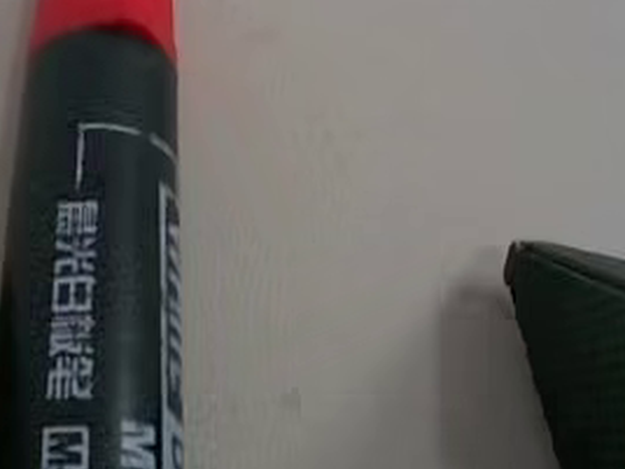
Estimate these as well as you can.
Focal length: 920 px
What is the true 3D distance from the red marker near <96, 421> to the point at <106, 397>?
around 0.2 centimetres

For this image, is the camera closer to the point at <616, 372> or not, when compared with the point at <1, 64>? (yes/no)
yes

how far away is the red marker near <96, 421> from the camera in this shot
around 7.6 centimetres

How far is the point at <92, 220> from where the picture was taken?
around 8.6 centimetres

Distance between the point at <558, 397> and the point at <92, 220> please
around 4.7 centimetres

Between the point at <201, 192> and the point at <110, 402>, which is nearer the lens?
the point at <110, 402>

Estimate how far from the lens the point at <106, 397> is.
around 7.8 centimetres

